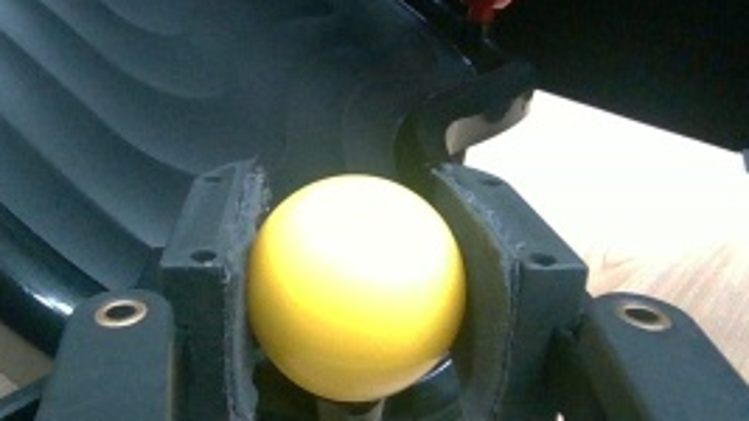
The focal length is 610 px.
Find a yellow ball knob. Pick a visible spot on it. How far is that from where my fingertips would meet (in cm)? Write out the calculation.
Where the fingertips would meet: pixel (341, 237), depth ~ 11.4 cm
Yellow ball knob: pixel (360, 282), depth ~ 8.2 cm
Forward = object depth - fingertip depth = 8.2 - 11.4 = -3.2 cm
Right of the fingertips ~ 0.0 cm
Down from the fingertips ~ 0.4 cm
Distance = sqrt(forward**2 + right**2 + down**2) = sqrt((-3.2)**2 + 0.0**2 + 0.4**2) = 3.2 cm
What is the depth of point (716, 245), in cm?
36.0
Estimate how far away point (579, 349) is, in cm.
7.1
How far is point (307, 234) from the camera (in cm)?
8.7
